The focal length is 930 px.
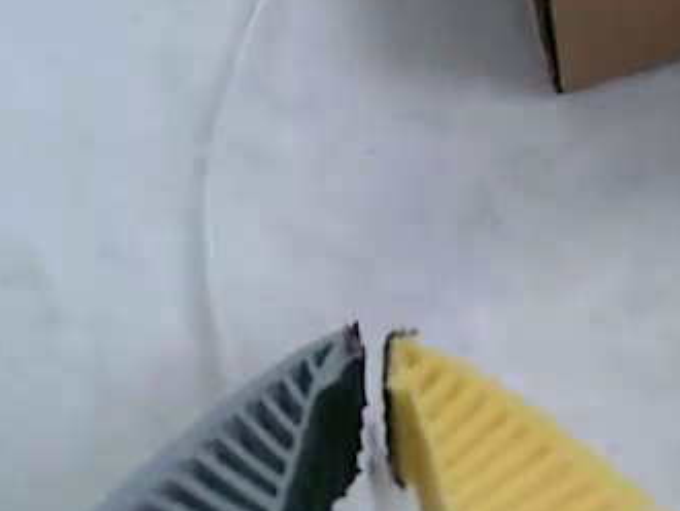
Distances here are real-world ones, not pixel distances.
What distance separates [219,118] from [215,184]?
1.5cm

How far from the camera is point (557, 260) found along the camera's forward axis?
166mm

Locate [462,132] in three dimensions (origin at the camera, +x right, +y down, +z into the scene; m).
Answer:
(0.024, -0.024, 0.179)

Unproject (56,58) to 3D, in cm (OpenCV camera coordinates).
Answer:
(-6.4, -4.5, 21.4)

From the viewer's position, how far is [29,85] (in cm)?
21.4

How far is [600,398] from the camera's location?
157 mm

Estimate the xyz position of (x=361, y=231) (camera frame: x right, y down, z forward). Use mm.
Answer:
(4, -5, 179)

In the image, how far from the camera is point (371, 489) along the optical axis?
16.4 centimetres

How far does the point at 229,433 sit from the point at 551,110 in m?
0.096

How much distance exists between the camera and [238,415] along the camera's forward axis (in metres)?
0.113

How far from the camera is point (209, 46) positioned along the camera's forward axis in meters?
0.203

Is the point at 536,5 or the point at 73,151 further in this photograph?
the point at 73,151

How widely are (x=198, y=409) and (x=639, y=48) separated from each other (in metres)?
0.105

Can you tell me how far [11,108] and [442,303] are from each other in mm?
110

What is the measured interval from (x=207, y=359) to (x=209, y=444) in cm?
7.4

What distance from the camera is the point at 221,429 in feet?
0.362

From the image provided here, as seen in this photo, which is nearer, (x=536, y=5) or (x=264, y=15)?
(x=536, y=5)

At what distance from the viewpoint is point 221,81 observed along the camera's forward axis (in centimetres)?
19.9

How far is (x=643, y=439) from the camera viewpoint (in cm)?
15.3

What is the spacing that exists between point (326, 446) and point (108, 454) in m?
0.081
